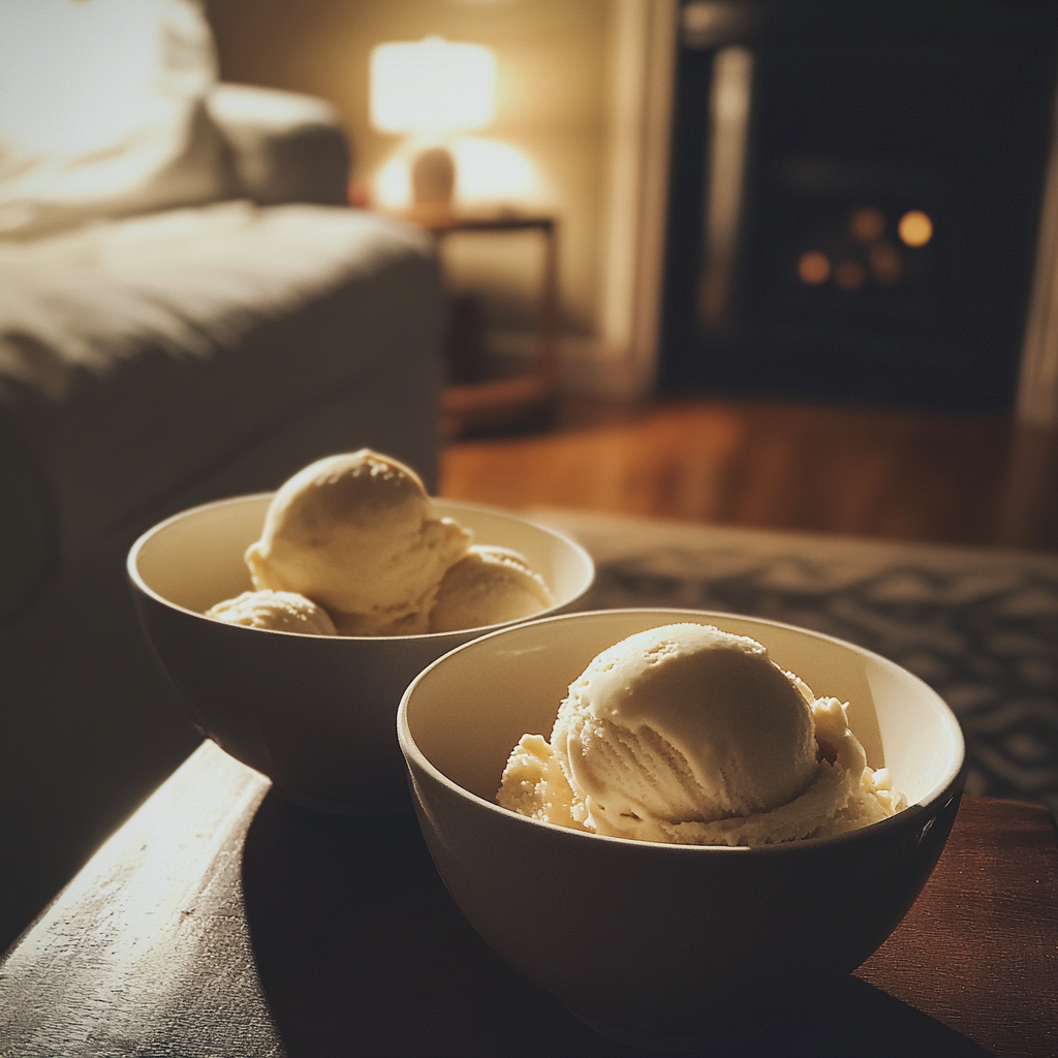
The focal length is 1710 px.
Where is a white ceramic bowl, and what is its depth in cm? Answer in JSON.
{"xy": [306, 675], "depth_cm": 51.9}
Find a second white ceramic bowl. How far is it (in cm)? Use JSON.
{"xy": [652, 893], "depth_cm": 41.8}
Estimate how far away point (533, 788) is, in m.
0.49
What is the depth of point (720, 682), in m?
0.45
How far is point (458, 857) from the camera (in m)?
0.45
